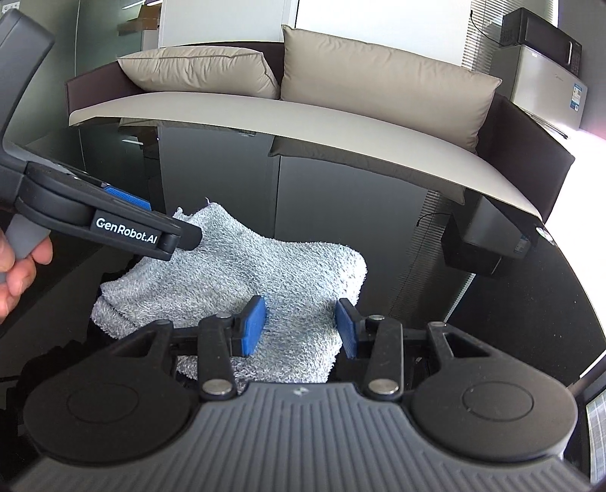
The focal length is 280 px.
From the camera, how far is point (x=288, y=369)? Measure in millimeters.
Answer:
Somewhere near 123 millimeters.
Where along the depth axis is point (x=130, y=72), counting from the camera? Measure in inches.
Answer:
Estimated at 46.4 inches.
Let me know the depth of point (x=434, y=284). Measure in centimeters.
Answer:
Looks like 21.1 centimeters.
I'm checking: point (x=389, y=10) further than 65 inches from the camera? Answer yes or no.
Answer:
No.
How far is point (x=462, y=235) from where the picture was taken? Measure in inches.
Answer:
It's roughly 11.1 inches from the lens.
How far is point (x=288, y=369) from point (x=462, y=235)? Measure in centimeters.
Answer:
It's about 25.6 centimeters.
